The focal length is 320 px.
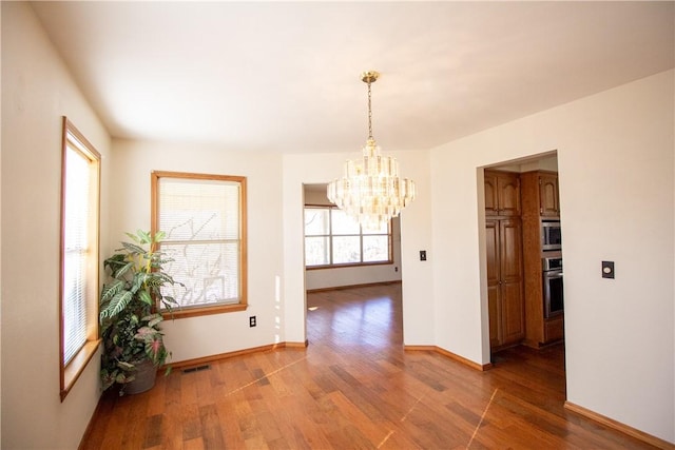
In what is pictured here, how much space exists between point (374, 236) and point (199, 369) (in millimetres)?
5819

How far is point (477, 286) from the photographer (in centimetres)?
327

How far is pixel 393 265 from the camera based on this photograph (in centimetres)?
859

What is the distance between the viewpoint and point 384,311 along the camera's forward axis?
5.83 meters

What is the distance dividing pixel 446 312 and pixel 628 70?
2.62 meters

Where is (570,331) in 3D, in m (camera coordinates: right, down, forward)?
(1.84, 0.84, 2.53)

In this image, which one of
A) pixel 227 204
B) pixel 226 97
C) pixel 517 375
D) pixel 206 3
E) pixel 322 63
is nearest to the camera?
pixel 206 3

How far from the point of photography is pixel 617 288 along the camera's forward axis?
2240 mm

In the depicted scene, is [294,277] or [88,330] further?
[294,277]

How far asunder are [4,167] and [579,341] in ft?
11.7

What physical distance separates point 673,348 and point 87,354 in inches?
154

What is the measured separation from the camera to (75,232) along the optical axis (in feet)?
7.47

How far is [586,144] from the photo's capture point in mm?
2391

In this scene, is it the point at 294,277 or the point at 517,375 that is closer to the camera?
the point at 517,375

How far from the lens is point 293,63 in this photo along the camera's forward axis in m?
1.83

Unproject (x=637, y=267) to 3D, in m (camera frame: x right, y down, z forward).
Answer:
(2.00, 0.28, 2.13)

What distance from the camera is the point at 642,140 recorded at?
2098mm

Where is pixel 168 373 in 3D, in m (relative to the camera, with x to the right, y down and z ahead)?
(-1.63, 1.43, 3.07)

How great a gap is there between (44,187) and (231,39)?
1.19m

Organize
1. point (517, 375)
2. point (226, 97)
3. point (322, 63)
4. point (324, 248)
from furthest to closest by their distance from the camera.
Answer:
1. point (324, 248)
2. point (517, 375)
3. point (226, 97)
4. point (322, 63)

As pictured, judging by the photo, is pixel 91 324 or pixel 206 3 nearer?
pixel 206 3

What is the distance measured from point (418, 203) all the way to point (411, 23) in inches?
97.7

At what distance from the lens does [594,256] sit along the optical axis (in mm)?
2371
